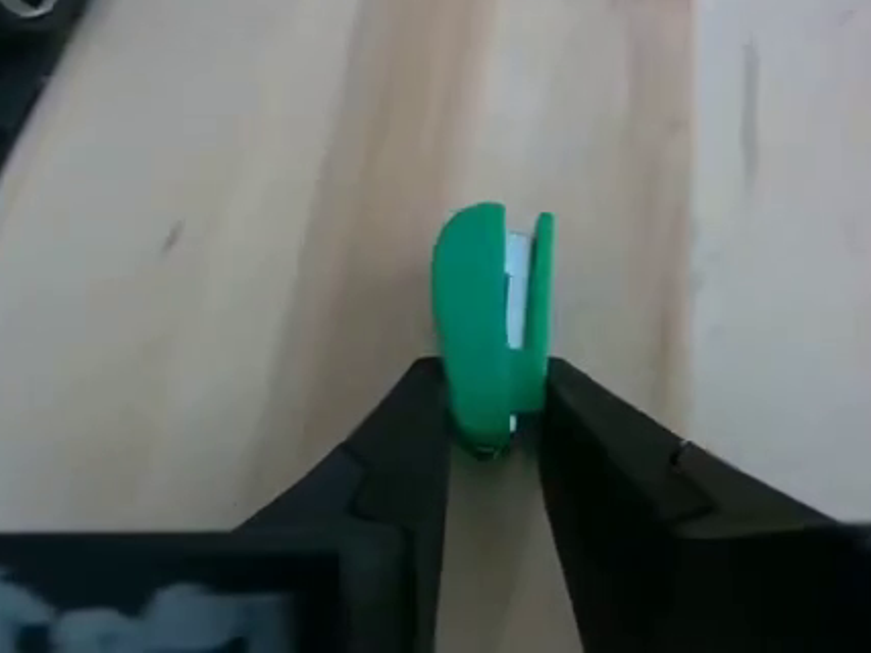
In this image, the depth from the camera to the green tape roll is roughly 9.9 cm.
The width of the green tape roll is 1.7 cm.
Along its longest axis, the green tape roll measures 3.9 cm.
